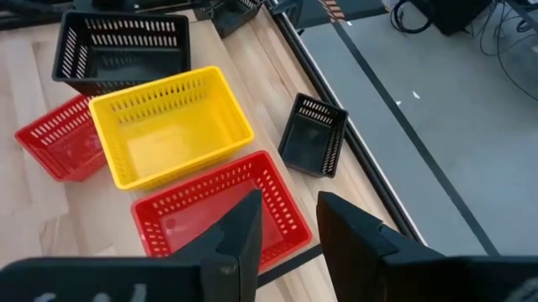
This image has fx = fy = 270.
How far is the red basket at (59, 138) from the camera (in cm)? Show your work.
Physical span ~ 12.1 cm
Edges: (50, 112), (88, 176)
Apparent span = sqrt((88 - 50)**2 + (176 - 112)**2) = 74 px
Depth = focal length * physical span / apparent span = 270 * 12.1 / 74 = 44.1 cm
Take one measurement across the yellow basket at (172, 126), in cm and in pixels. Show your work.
Physical span ~ 15.2 cm
Edges: (103, 149), (238, 104)
Apparent span = sqrt((238 - 103)**2 + (149 - 104)**2) = 142 px
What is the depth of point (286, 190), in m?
0.302
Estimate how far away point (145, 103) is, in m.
0.334
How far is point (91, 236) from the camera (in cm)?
43.2
